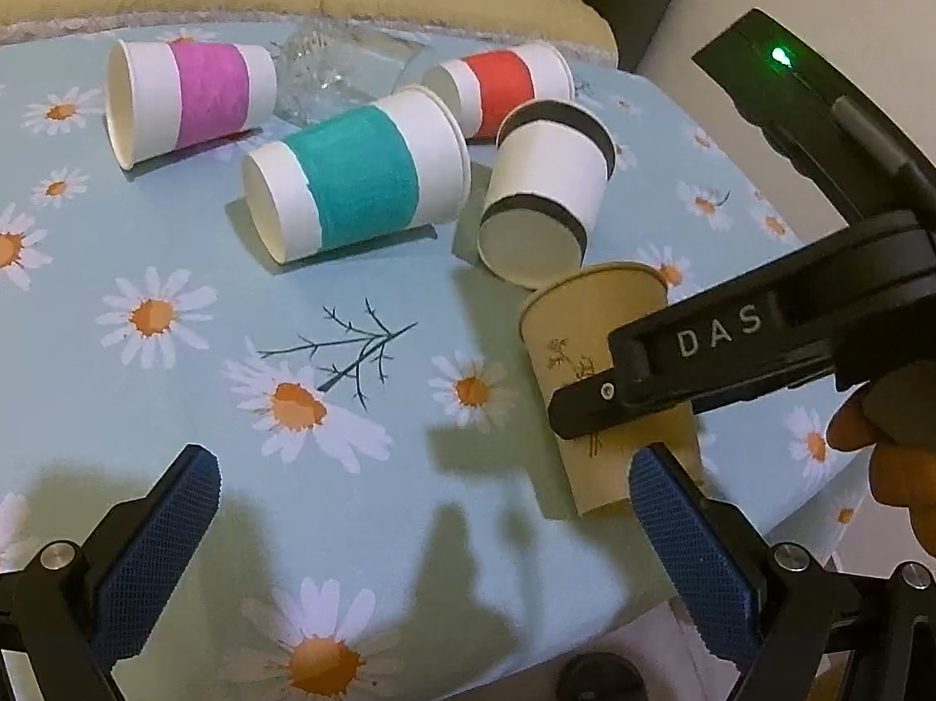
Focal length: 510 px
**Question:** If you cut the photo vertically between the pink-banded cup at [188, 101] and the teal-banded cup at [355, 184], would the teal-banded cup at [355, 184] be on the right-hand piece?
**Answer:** Yes.

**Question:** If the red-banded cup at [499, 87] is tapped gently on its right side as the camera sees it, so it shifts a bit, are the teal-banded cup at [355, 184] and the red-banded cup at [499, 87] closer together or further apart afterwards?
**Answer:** Closer together.

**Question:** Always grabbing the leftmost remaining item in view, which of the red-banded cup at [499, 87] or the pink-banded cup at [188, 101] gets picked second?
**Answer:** The red-banded cup.

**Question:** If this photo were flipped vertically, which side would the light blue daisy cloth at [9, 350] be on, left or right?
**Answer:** Left.

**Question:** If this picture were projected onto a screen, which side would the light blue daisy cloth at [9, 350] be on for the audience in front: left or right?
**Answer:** Left.

